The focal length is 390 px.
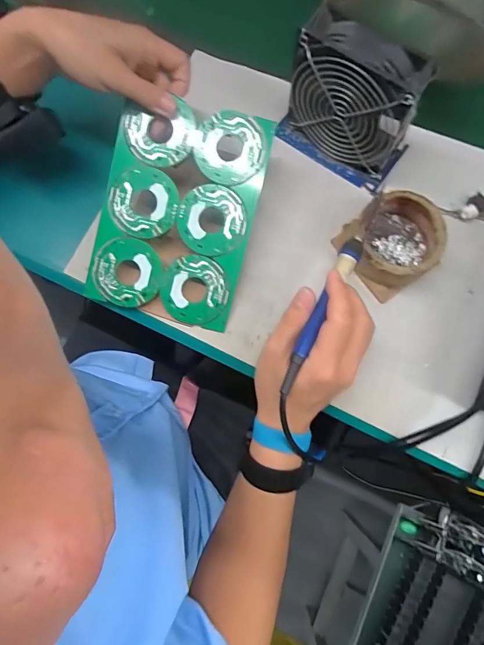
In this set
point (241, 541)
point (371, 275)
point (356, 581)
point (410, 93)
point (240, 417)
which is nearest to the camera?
point (410, 93)

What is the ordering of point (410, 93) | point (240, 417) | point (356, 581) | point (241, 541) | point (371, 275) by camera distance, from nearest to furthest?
1. point (410, 93)
2. point (241, 541)
3. point (371, 275)
4. point (240, 417)
5. point (356, 581)

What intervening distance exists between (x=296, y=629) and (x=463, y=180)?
105.6 cm

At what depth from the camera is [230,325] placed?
407mm

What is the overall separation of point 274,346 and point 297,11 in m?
0.45

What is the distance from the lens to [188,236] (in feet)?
1.29

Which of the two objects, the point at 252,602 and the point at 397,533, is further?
the point at 397,533

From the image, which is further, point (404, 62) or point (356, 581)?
point (356, 581)

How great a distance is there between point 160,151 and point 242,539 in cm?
37.6

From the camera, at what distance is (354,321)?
0.31m

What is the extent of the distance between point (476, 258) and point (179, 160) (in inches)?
12.43

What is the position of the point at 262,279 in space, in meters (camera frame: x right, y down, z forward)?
(0.021, -0.045, 0.414)

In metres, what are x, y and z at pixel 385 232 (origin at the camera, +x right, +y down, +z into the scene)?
(0.151, -0.095, 0.416)

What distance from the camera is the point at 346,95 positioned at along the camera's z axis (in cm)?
35.5

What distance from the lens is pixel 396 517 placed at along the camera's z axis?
1.984 ft

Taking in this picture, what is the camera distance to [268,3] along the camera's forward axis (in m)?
0.51

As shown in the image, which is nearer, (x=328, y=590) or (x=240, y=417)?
(x=240, y=417)

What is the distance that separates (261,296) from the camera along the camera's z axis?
0.41 meters

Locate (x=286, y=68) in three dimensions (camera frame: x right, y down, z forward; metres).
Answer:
(0.061, -0.348, 0.540)

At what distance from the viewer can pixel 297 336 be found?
0.33 m

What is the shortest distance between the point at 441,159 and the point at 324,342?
0.28 m

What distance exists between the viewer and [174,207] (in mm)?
392

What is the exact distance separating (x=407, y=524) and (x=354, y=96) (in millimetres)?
585
